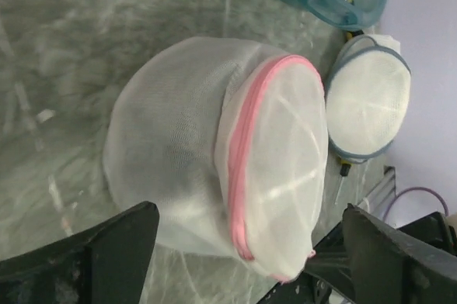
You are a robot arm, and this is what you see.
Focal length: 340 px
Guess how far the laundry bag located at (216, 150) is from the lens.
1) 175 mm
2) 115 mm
1)
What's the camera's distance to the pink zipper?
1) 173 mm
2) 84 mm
1)
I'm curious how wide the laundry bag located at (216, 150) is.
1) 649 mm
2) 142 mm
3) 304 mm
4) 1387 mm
2)
